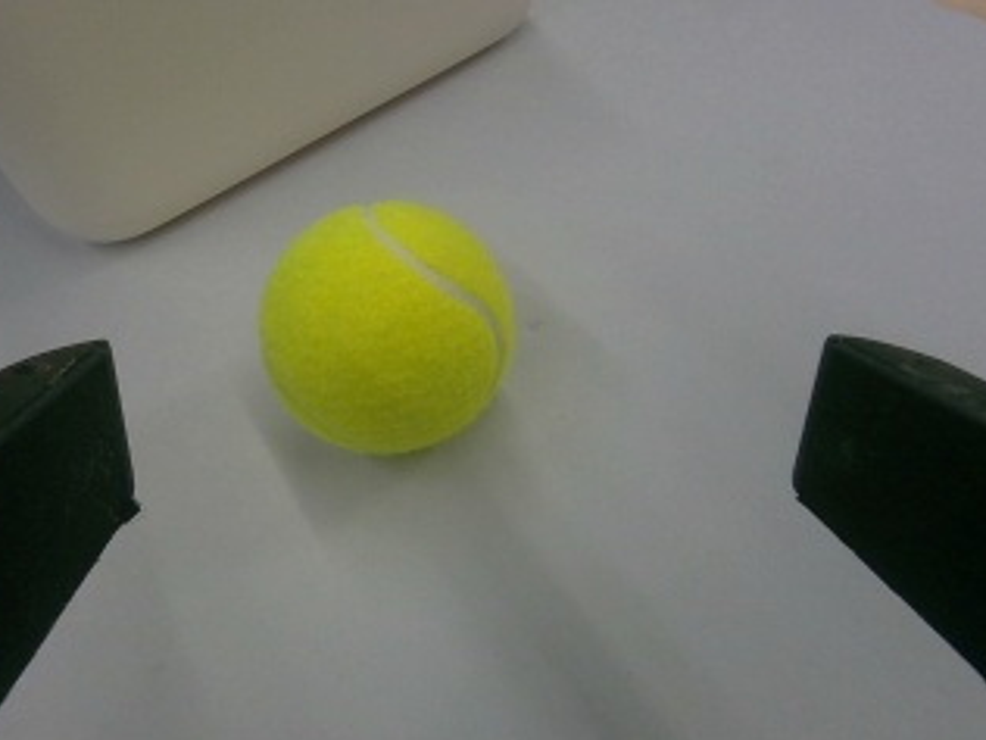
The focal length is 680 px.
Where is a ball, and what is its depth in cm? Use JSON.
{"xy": [388, 329], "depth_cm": 15.2}
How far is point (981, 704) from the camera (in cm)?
14.3
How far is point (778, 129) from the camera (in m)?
0.258
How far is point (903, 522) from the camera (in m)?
0.075
